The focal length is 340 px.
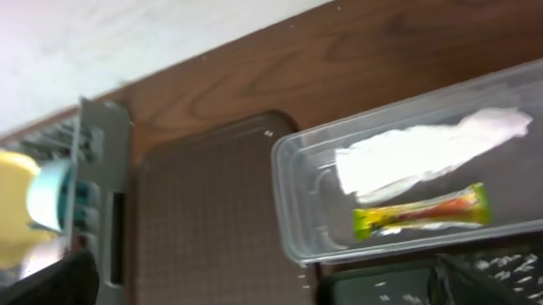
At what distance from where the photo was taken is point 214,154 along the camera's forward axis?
514 millimetres

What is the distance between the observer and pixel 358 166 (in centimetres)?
38.6

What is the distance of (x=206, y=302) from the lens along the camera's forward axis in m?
0.450

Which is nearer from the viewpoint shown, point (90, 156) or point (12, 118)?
point (90, 156)

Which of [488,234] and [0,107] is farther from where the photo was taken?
[0,107]

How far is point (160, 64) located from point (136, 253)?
332mm

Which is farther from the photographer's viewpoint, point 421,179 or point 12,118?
point 12,118

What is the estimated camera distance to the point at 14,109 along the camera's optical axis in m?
0.674

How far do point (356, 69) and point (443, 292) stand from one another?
41.0cm

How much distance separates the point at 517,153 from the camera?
36.0cm

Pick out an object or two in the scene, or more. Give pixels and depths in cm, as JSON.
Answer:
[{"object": "tub", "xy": [287, 202], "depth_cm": 35.3}, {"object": "wrapper", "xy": [422, 211], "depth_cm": 36.0}, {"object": "napkin", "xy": [427, 152], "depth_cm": 36.6}]

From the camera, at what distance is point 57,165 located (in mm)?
484

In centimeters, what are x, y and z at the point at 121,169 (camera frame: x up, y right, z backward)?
(-2.8, -25.6, -56.2)

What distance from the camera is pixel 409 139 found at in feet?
1.204

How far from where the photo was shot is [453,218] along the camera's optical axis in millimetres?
346

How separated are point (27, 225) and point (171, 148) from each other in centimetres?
26.7

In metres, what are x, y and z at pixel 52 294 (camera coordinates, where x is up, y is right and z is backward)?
(-0.032, -0.050, -0.073)

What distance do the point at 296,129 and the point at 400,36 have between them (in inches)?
7.26
